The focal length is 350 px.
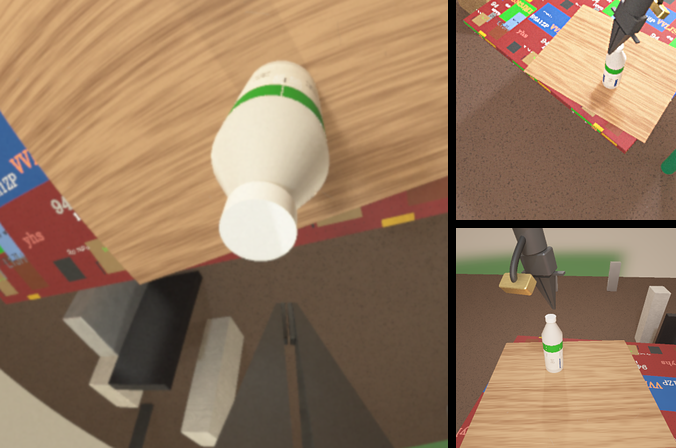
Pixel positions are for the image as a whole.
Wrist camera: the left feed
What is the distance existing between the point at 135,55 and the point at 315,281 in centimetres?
158.6

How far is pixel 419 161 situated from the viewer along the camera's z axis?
0.966 feet

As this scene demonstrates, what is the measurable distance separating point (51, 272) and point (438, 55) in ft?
1.89

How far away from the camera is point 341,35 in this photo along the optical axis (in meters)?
0.24

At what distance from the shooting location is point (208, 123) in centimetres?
31.7

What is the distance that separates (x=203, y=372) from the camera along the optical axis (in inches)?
68.19

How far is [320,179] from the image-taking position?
17.0 centimetres

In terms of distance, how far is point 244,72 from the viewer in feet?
0.93

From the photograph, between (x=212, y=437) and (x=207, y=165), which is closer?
(x=207, y=165)

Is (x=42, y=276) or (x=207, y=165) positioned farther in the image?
(x=42, y=276)

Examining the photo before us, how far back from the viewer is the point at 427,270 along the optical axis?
153.5 centimetres

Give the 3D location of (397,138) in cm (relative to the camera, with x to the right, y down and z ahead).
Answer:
(15.9, -8.1, 28.7)

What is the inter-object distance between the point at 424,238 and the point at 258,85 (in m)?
1.53

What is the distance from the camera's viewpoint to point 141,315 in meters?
1.70

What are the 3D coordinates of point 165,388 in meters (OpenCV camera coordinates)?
(-0.254, 0.659, 1.291)

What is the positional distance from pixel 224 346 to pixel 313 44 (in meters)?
1.77

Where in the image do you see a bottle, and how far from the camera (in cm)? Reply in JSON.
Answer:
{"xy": [269, 160], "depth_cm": 14.5}
